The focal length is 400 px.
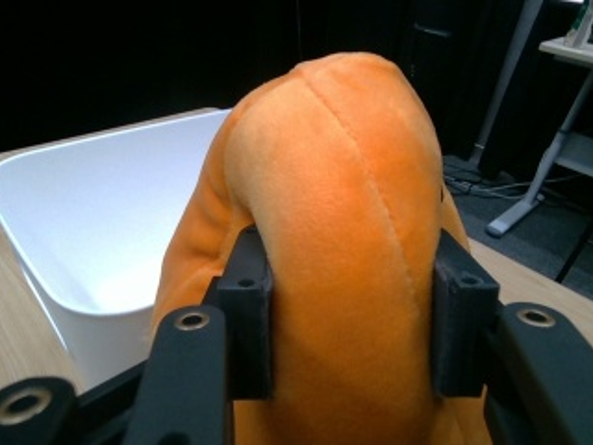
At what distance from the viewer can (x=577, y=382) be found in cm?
5.2

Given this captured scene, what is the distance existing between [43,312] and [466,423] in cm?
37.0

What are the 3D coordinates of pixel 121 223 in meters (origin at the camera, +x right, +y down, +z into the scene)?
(-0.149, 0.001, 0.346)

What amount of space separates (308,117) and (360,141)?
0.011 m

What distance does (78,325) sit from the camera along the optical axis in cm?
17.8

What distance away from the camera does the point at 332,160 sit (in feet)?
0.248

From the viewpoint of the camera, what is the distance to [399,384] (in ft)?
0.249

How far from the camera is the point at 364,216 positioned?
2.91 inches

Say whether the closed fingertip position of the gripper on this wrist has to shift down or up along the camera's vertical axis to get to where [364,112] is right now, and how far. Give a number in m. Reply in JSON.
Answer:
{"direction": "up", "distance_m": 0.028}

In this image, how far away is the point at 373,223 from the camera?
74 mm

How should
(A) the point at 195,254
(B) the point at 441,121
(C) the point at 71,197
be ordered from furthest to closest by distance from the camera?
(B) the point at 441,121
(C) the point at 71,197
(A) the point at 195,254

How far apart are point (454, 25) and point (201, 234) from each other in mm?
1710

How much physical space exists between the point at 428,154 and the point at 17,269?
0.432m

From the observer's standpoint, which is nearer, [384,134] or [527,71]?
[384,134]

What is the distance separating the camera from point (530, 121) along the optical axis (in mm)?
1767

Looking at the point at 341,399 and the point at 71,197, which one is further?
the point at 71,197

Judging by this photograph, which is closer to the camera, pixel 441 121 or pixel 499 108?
pixel 499 108

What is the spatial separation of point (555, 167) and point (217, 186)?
2.043 m

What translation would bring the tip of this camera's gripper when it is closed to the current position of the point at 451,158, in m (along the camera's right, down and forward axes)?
(0.806, -0.344, 1.991)

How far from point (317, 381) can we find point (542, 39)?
194.9cm

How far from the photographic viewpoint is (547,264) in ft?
4.832

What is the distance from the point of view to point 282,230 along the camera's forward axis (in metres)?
0.077

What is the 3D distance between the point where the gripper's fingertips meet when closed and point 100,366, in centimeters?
14.9

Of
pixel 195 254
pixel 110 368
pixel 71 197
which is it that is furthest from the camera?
pixel 71 197

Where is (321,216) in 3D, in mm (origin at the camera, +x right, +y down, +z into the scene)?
(5, -1, 74)

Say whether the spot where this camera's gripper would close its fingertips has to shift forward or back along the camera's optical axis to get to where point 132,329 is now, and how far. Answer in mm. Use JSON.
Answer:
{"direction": "forward", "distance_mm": 66}

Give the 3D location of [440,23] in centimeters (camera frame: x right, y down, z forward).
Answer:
(54.0, -74.9, 149.1)
